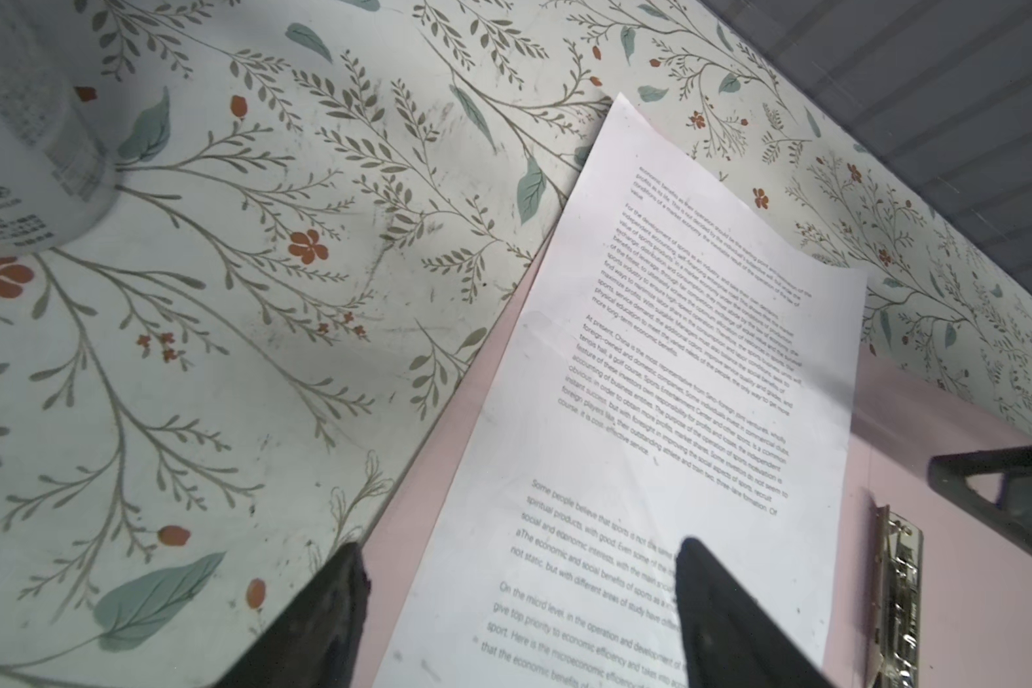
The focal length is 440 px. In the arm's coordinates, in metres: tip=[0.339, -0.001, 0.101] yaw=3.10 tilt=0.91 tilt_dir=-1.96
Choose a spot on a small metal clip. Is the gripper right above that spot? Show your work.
Small metal clip: at (892, 683)
Going straight down, the gripper lands at: (424, 538)
Offset right in the image ≈ 0.254 m
Offset up in the image ≈ -0.075 m
Image right, in the arm's axes = (cos(yaw), sin(yaw)) = (cos(3.10), sin(3.10)) = (-0.999, 0.042)
Image up, in the arm's axes = (-sin(yaw), cos(yaw)) = (-0.042, -0.999)
Move = offset right × image right + offset up × image up = 0.254 × (-0.999, 0.042) + (-0.075) × (-0.042, -0.999) = (-0.251, 0.086) m
New position = tip + move = (0.339, -0.001) + (-0.251, 0.086) = (0.088, 0.085) m
Distance to move = √((-0.251)² + 0.086²) = 0.265 m
Lined up (within 0.02 m)? 0.265 ≥ 0.02, so no
